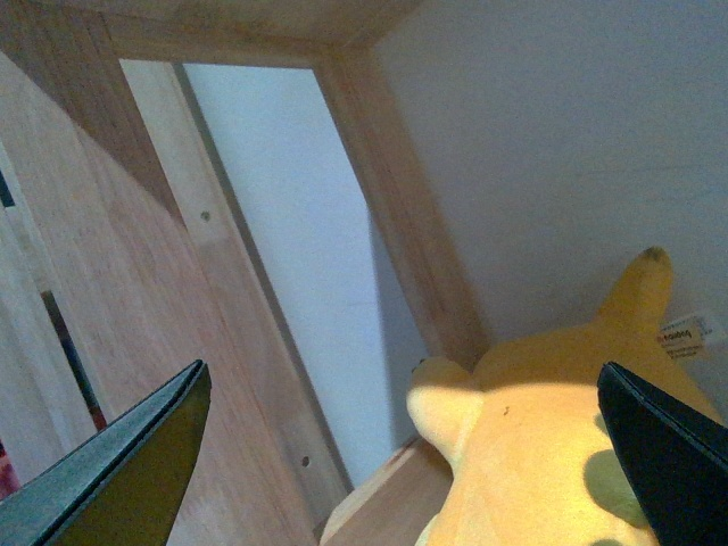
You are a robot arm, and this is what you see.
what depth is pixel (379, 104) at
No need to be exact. I'd estimate 387 mm.
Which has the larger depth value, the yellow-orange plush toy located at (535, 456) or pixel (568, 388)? I think pixel (568, 388).
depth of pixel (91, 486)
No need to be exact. 65 mm.
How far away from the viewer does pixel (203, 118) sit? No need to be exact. Looks like 599 mm.
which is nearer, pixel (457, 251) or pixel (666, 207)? Pretty sure it's pixel (666, 207).
